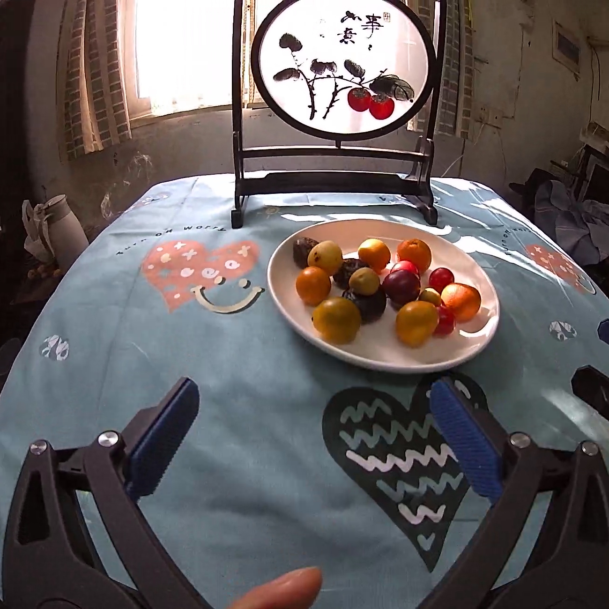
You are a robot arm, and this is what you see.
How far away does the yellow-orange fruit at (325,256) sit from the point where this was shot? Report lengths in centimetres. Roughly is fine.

30 cm.

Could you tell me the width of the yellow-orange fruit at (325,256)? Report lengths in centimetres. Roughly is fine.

4 cm, roughly.

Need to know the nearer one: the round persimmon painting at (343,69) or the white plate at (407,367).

The white plate, I think.

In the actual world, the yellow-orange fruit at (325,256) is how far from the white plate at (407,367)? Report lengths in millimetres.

Roughly 145 mm.

